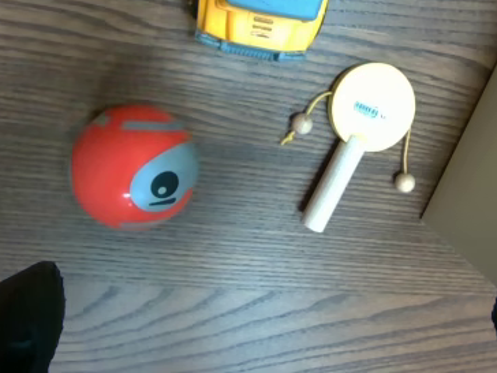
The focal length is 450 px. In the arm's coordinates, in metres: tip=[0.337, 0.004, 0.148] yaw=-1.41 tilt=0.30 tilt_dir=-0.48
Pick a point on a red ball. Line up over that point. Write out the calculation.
Red ball: at (135, 159)
Spot straight below the gripper: (229, 129)
Gap right in the picture ≈ -0.043 m
Gap up in the picture ≈ 0.000 m
Picture right, in the arm's axes = (cos(yaw), sin(yaw)) = (cos(-1.41), sin(-1.41)) = (0.160, -0.987)
Picture up, in the arm's axes = (-sin(yaw), cos(yaw)) = (0.987, 0.160)
Move = gap right × picture right + gap up × picture up = -0.043 × (0.160, -0.987) + 0.000 × (0.987, 0.160) = (-0.007, 0.042) m
New position = tip + move = (0.337, 0.004) + (-0.007, 0.042) = (0.330, 0.046) m
Distance to move = √((-0.007)² + 0.042²) = 0.043 m
Lined up before moving (within 0.02 m)? 0.043 ≥ 0.02, so no
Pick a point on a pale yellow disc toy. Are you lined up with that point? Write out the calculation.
Pale yellow disc toy: at (372, 107)
Spot straight below the gripper: (229, 129)
Gap right in the picture ≈ 0.079 m
Gap up in the picture ≈ 0.012 m
Picture right, in the arm's axes = (cos(yaw), sin(yaw)) = (cos(-1.41), sin(-1.41)) = (0.160, -0.987)
Picture up, in the arm's axes = (-sin(yaw), cos(yaw)) = (0.987, 0.160)
Move = gap right × picture right + gap up × picture up = 0.079 × (0.160, -0.987) + 0.012 × (0.987, 0.160) = (0.024, -0.076) m
New position = tip + move = (0.337, 0.004) + (0.024, -0.076) = (0.361, -0.072) m
Distance to move = √(0.024² + (-0.076)²) = 0.080 m
Lined up (within 0.02 m)? 0.080 ≥ 0.02, so no
